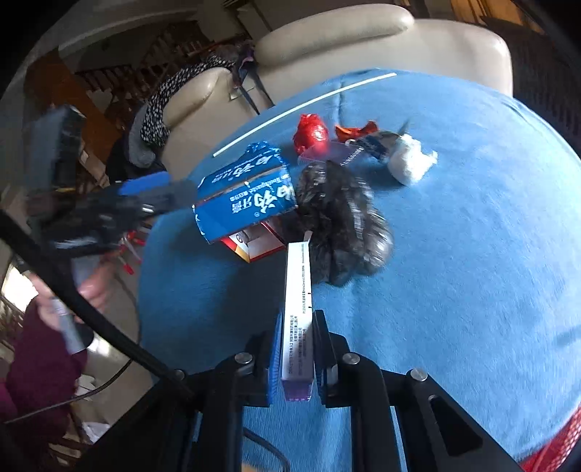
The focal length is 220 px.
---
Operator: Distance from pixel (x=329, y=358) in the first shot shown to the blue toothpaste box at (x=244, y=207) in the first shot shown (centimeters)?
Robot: 14.6
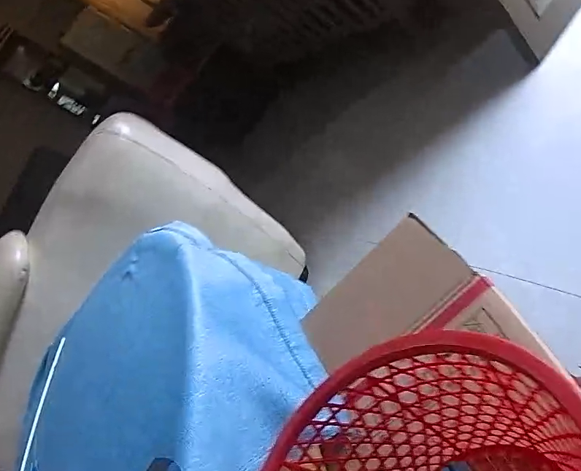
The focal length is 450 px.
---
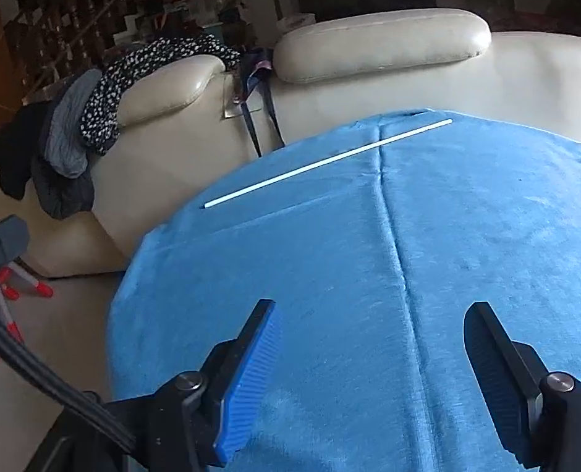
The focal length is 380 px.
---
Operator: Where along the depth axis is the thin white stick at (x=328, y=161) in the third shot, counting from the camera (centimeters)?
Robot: 76.1
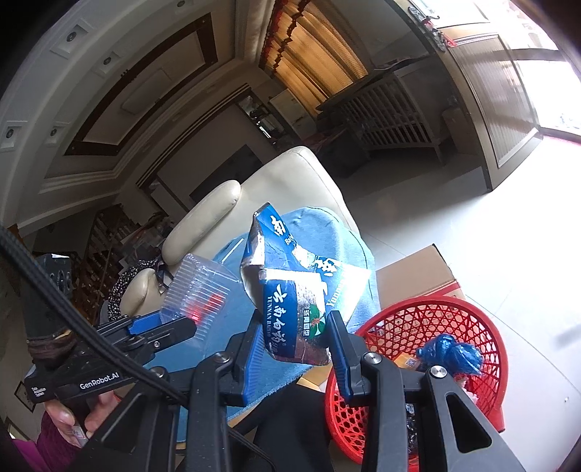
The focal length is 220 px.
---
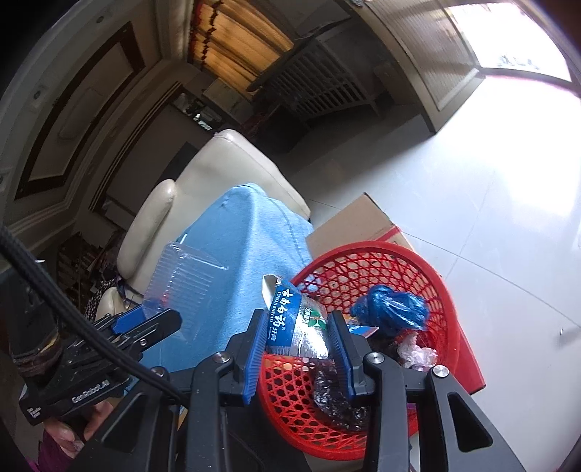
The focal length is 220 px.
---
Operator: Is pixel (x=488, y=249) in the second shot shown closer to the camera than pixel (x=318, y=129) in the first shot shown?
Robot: No.
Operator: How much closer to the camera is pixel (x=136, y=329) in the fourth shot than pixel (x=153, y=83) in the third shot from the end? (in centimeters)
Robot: 78.8
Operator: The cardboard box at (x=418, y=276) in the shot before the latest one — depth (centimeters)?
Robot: 46.0
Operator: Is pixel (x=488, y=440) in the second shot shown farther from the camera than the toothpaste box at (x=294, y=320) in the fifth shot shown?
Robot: Yes.
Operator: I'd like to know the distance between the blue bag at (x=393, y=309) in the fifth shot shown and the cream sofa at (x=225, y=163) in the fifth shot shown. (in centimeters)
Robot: 92.2
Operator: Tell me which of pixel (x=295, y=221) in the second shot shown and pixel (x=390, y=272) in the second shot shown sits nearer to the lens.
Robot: pixel (x=390, y=272) in the second shot shown
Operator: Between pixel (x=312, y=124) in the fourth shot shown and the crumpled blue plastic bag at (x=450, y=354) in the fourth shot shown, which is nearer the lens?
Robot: crumpled blue plastic bag at (x=450, y=354) in the fourth shot shown
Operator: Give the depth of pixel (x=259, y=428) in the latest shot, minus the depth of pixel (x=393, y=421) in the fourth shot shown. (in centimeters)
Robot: 20.2
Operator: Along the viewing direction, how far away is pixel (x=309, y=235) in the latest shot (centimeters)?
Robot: 54.5
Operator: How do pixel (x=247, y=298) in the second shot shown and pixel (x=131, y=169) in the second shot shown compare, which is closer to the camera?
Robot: pixel (x=247, y=298) in the second shot shown
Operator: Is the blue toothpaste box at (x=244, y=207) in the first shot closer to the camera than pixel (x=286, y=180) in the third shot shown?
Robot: Yes.
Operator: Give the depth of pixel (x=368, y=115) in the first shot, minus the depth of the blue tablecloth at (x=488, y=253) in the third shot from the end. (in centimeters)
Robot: -10.8
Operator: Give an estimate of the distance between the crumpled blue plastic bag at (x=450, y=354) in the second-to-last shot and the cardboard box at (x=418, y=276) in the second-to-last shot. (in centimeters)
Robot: 26.6
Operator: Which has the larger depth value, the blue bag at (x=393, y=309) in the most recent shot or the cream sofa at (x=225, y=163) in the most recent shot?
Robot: cream sofa
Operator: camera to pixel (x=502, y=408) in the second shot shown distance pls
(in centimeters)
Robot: 24.7
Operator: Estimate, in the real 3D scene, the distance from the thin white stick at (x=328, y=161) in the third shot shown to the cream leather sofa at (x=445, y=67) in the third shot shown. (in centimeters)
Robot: 37.1
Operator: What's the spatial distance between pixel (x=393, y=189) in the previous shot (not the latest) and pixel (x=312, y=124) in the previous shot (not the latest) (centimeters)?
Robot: 333.7
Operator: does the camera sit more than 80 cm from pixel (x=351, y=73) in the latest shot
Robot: Yes.
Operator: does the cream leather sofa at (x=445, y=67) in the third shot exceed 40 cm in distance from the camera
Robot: Yes.
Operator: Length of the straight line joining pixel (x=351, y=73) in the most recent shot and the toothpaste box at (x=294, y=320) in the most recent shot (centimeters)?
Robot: 181.7
